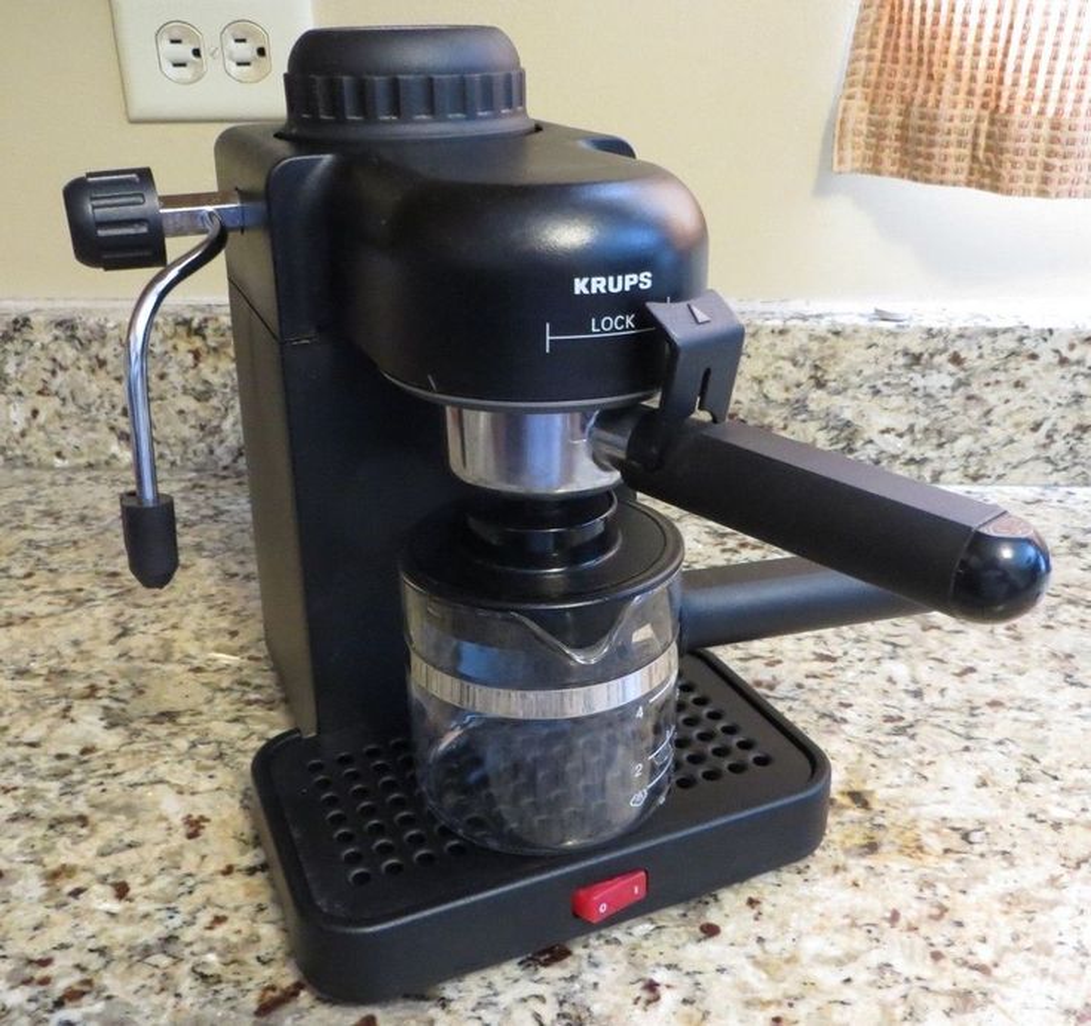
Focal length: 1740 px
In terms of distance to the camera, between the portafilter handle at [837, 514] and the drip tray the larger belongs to the drip tray.
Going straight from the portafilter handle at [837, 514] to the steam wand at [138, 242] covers 27 centimeters.
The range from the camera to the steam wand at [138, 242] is 60 centimeters.
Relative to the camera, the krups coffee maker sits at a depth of 60 centimeters.
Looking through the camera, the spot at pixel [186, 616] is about 81 centimeters away.
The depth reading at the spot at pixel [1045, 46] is 80 centimeters.
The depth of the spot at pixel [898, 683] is 76 centimeters.
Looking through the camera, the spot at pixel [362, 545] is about 64 centimeters away.
